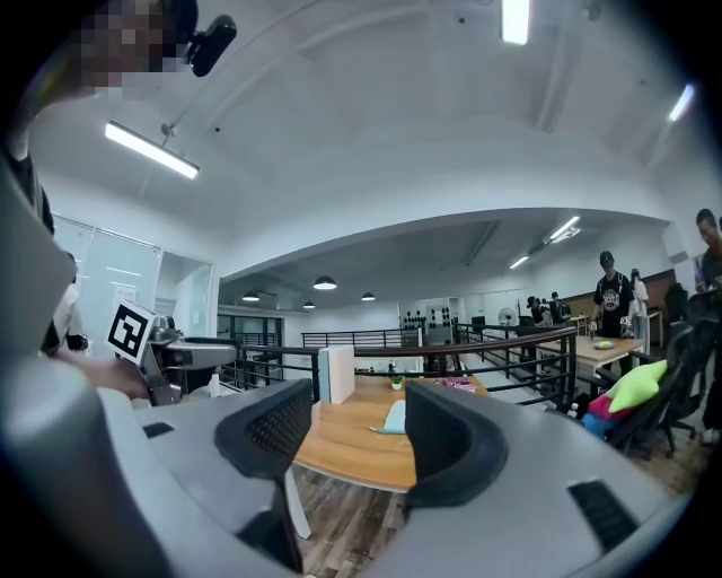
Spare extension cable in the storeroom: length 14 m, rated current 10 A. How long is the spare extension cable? The spare extension cable is 14 m long.
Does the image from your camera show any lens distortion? Yes, it has strong fisheye distortion with dark corners.
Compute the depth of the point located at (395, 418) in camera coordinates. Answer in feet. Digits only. 2.2
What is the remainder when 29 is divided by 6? The remainder is 5.
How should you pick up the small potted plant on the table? Gently by the pot, keeping it upright.
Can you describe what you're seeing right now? I see a bright indoor workspace with a wooden table beyond my gripper jaws, dark railings behind it, and several people standing around on the right.
